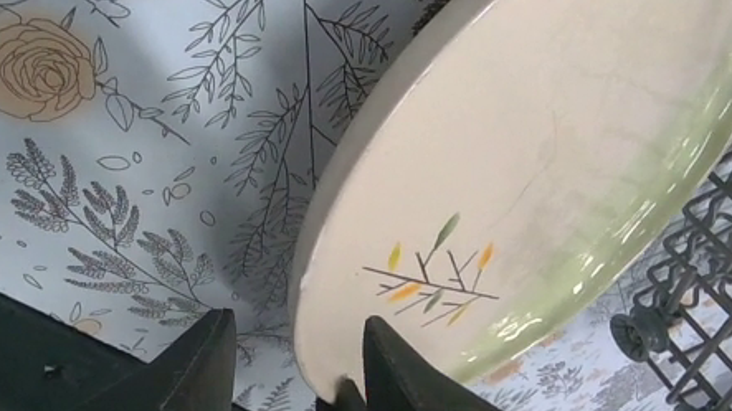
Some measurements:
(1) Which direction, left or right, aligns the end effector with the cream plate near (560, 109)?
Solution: right
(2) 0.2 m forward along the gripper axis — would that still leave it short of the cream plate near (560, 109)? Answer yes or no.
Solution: no
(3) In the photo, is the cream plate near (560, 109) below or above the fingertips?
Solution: above
